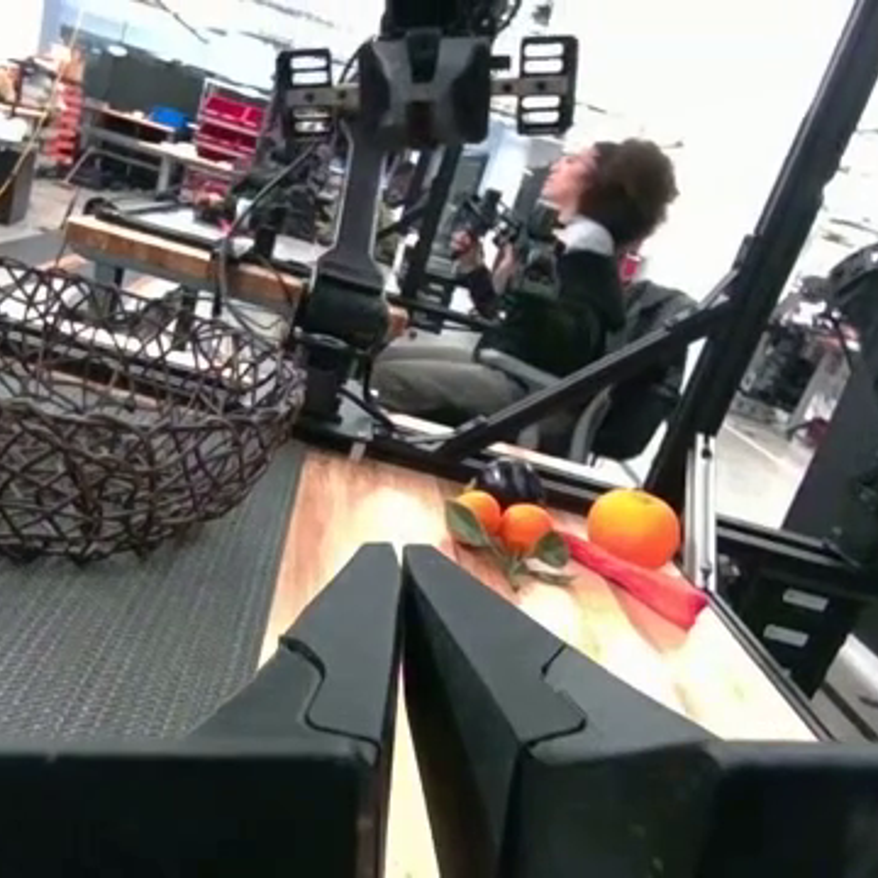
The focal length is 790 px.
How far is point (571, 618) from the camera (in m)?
0.56
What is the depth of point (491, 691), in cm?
6.5
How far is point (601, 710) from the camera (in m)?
0.06
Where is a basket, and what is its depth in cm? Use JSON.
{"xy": [59, 440], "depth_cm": 37.8}
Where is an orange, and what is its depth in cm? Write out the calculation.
Pixel: (635, 525)
Edges: (591, 507), (678, 544)
Span in the image = √((678 − 591)² + (544 − 507)²) = 95 px
True span ≈ 7.7 cm
Depth = focal length × true span / span in the image = 790 × 7.7 / 95 = 64.0 cm
